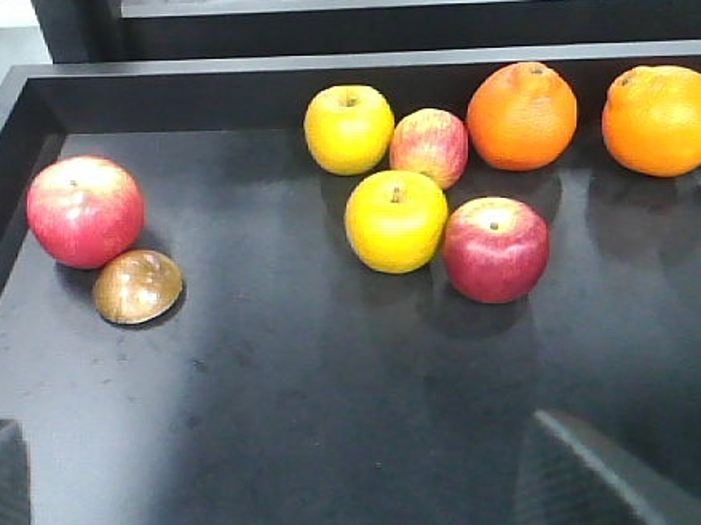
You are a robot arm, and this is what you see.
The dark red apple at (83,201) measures 9 cm across.
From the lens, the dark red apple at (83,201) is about 62 cm away.
